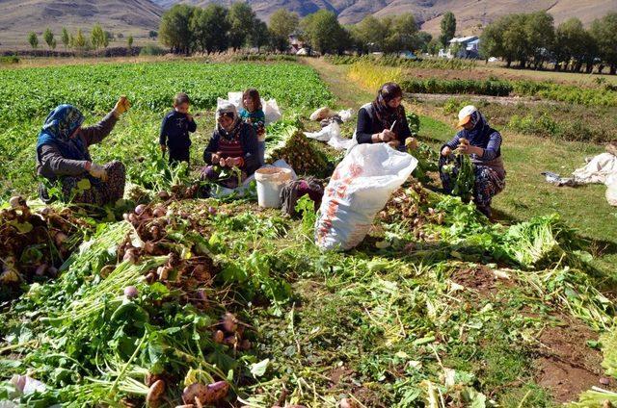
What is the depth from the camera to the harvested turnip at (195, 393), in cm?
233.0
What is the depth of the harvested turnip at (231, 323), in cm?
295.1
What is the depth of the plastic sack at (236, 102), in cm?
816.0
